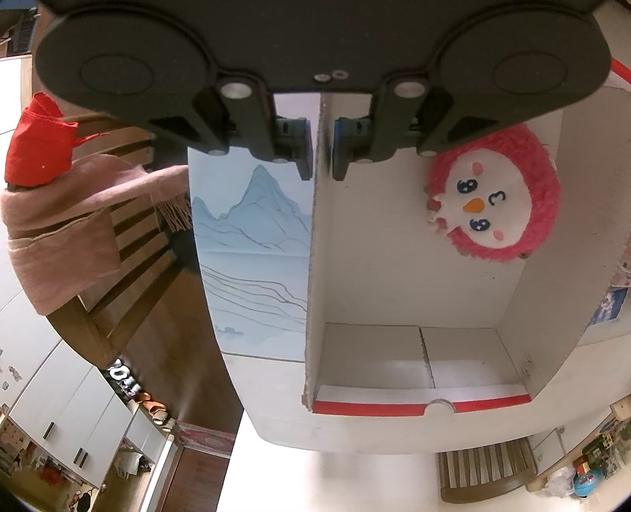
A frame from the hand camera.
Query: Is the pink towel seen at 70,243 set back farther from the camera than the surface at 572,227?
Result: Yes.
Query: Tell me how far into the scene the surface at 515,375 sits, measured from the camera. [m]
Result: Maybe 0.216 m.
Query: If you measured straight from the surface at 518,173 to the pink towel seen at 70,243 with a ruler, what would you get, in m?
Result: Looks like 0.555 m.
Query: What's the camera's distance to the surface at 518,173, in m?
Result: Its depth is about 0.139 m.
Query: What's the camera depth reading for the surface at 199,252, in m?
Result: The depth is 0.267 m.
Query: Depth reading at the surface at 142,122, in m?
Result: That's 0.062 m.
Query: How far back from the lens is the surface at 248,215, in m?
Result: 0.246 m or so.
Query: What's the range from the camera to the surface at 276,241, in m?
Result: The surface at 276,241 sits about 0.256 m away.
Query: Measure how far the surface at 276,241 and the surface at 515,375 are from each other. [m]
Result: Somewhere around 0.263 m.
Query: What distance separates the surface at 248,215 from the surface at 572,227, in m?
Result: roughly 0.268 m
